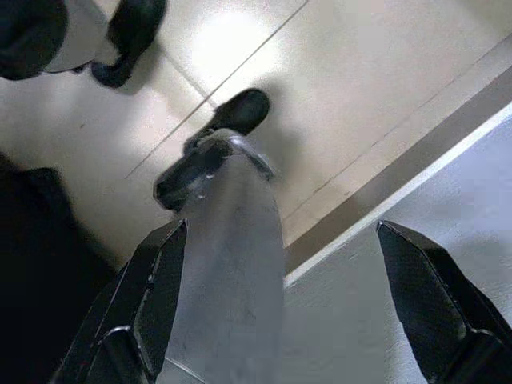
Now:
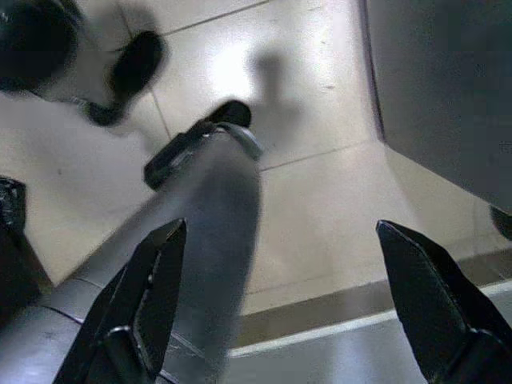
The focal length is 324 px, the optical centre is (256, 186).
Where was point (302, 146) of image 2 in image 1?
out of view
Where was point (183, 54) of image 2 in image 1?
out of view
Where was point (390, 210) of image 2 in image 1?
[426, 26]
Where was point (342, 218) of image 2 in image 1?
[377, 61]
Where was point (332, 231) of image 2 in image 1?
[373, 81]
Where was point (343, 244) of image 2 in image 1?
[390, 90]
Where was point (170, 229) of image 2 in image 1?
on the gripper
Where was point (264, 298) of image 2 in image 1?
[331, 187]
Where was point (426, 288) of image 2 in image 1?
on the gripper
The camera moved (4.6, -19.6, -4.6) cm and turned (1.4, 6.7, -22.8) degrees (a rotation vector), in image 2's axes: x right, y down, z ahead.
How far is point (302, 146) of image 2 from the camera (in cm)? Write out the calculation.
Match in image 1: out of view, so can't triangulate
Depth: about 63.9 cm
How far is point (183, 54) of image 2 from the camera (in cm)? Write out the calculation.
Match in image 1: out of view, so can't triangulate
Depth: about 58.7 cm
